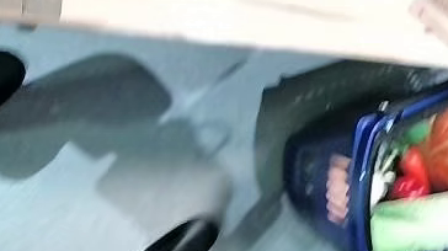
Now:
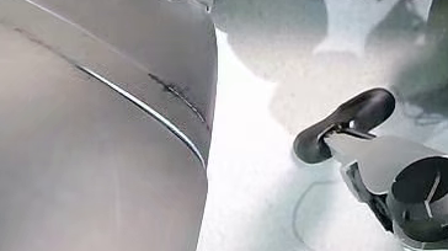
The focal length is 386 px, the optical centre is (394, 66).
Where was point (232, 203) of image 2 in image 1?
out of view
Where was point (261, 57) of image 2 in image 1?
[37, 206]
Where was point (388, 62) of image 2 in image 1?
[209, 184]
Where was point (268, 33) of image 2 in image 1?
[48, 177]
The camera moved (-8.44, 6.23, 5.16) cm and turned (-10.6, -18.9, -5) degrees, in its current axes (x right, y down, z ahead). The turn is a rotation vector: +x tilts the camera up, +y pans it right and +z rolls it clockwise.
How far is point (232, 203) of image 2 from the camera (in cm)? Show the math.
Match in image 1: out of view, so can't triangulate
Depth: about 69.4 cm
